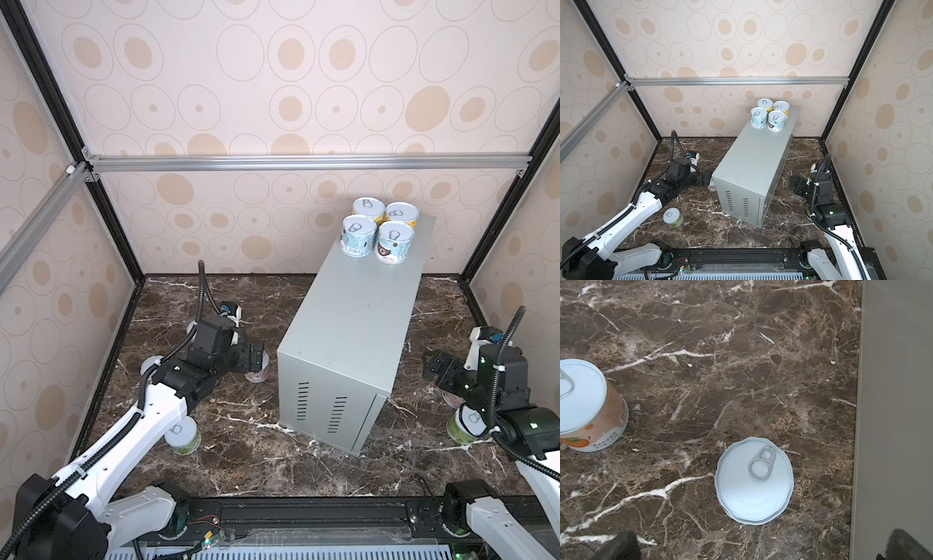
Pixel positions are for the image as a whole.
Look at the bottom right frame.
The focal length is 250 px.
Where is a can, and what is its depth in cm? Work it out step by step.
Position in the image: (753, 481)
Opposite edges: (715, 486), (793, 475)
Apparent size = sqrt((793 - 715)**2 + (486 - 475)**2) = 79 px
Real size ~ 7.4 cm
Distance = focal length * real size / apparent size = 250 * 7.4 / 79 = 23.4 cm
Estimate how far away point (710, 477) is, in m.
0.288
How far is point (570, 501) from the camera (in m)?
0.261
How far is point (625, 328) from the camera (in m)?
0.349
